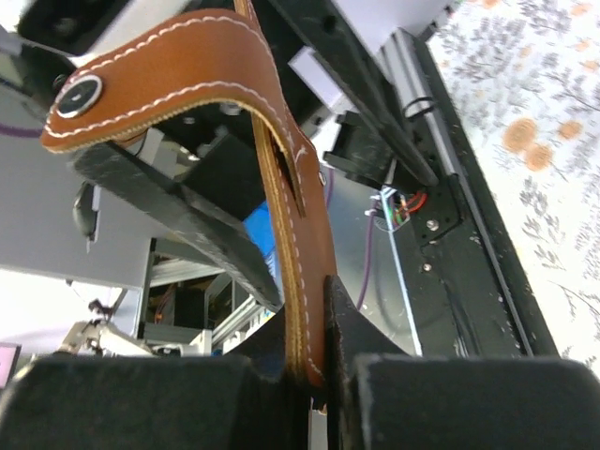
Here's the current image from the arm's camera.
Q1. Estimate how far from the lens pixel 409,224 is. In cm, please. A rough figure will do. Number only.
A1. 55

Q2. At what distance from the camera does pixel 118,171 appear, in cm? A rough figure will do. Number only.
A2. 19

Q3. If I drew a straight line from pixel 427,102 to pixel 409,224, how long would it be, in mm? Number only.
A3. 182

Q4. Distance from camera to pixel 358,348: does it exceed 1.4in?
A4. Yes

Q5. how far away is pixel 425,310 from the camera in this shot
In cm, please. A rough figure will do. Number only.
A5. 49

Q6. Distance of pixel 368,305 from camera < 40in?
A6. Yes

